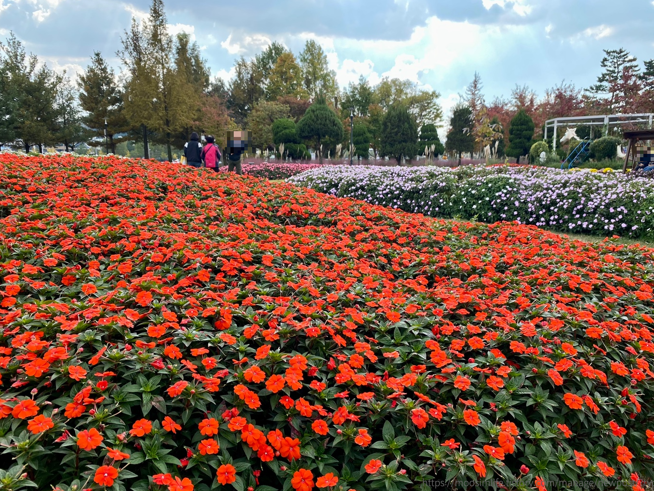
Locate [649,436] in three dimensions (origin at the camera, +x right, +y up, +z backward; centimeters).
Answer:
(137, -81, -180)

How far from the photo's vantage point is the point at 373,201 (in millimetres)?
10071

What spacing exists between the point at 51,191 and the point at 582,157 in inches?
897

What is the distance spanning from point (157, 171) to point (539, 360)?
18.8 ft

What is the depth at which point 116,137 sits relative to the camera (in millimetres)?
32158

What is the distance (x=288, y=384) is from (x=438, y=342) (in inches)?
33.7

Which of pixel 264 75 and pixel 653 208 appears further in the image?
pixel 264 75

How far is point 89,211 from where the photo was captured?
12.8 ft

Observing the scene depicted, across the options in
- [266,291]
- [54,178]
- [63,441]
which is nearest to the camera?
[63,441]

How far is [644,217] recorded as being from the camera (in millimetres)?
6830

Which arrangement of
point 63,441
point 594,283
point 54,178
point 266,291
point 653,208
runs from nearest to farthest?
1. point 63,441
2. point 266,291
3. point 594,283
4. point 54,178
5. point 653,208

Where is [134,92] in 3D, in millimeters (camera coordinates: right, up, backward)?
(-9324, 7419, -20814)

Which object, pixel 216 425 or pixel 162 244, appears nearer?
pixel 216 425

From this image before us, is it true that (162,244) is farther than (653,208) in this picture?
No

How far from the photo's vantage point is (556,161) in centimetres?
1987

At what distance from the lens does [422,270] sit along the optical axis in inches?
134

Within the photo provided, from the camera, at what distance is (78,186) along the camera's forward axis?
5.04 metres

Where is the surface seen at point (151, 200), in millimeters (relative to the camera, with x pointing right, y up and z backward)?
(-1934, 490, -4711)

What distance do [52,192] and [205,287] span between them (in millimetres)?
3097

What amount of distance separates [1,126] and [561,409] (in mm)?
31074

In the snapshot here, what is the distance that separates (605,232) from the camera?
285 inches

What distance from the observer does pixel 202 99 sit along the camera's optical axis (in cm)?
3220

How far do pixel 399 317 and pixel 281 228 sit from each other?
2283 mm
